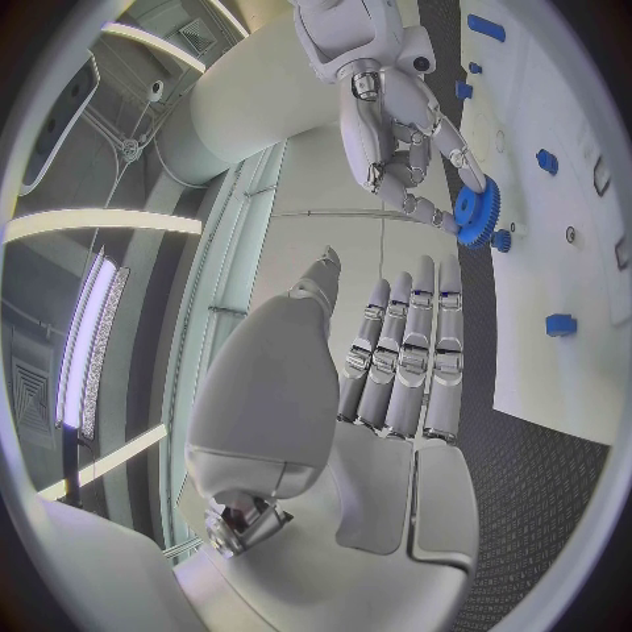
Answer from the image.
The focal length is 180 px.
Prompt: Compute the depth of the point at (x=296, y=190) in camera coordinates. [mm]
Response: The point at (x=296, y=190) sits about 1148mm away.

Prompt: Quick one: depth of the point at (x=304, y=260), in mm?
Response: 1041mm or so.

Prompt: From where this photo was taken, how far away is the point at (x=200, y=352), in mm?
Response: About 1655mm.

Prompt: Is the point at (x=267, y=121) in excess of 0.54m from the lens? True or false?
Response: True

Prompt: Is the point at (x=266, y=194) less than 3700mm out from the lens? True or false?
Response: True

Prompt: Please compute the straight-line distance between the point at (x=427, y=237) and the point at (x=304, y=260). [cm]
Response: 70.4cm or so.

